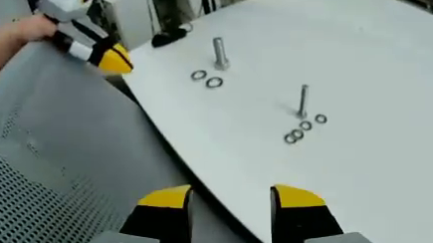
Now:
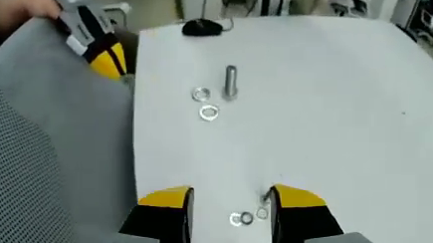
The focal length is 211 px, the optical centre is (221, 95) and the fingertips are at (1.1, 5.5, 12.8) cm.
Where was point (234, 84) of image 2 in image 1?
[224, 54]
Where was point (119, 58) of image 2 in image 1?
[124, 54]
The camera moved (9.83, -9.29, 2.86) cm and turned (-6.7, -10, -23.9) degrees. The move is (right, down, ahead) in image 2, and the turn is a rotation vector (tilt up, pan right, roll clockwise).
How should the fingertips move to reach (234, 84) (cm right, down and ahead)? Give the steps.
Same point in image 1: (224, 54)
Lens distortion: small
Without the rotation = (224, 54) rotated by (6.7, 10, 23.9) degrees = (284, 40)
Disparity in x = 284 - 234 = 50 px
Pixels from centre = 284 - 221 = 63 px
Depth = (focal length * move right - pixels from centre * move ahead) / disparity = (211 * 9.83 - 63 * 2.86) / 50 = (2074.13 - 180.18) / 50 = 1893.95 / 50 = 37.9 cm
Right of the camera = (x - centre x) * depth / focal length = (234 - 221) * 37.9 / 211 = 2.3 cm
Down from the camera = (y - centre y) * depth / focal length = (84 - 95) * 37.9 / 211 = -2.0 cm
Offset = (right, down, depth) - fingertips = (2.3, -2.0, 37.9) - (1.1, 5.5, 12.8) = (1.2, -7.5, 25.1) cm
Between the fingers? no
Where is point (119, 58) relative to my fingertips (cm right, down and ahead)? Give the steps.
Same point in image 1: (124, 54)
Lens distortion: large, but it mostly cancels out here
Without the rotation = (124, 54) rotated by (6.7, 10, 23.9) degrees = (191, 3)
Disparity in x = 191 - 119 = 72 px
Pixels from centre = 191 - 221 = -30 px
Depth = (focal length * move right - pixels from centre * move ahead) / disparity = (211 * 9.83 - (-30) * 2.86) / 72 = (2074.13 - (-85.8)) / 72 = 2159.93 / 72 = 30.0 cm
Right of the camera: about -15.9 cm
Down from the camera: about -5.8 cm
Offset = (right, down, depth) - fingertips = (-15.9, -5.8, 30.0) - (1.1, 5.5, 12.8) = (-17.0, -11.3, 17.2) cm
Between the fingers? no
